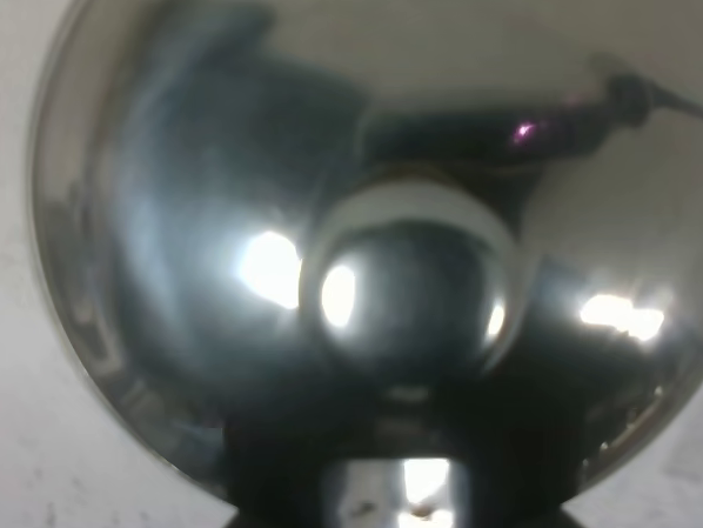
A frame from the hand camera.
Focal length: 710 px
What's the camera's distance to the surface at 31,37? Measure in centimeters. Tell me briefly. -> About 16.4 cm.
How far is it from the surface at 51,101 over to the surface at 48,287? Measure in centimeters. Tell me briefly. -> About 4.6 cm, straight-line.
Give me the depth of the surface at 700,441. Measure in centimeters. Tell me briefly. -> Close to 19.5 cm.
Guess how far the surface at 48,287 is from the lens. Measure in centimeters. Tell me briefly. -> Approximately 18.1 cm.
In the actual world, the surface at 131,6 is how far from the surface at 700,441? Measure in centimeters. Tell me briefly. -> Around 18.1 cm, point to point.
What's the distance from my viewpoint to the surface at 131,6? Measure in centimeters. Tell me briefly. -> It's about 16.2 cm away.
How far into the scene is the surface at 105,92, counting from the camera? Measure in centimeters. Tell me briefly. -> It's 16.5 cm away.
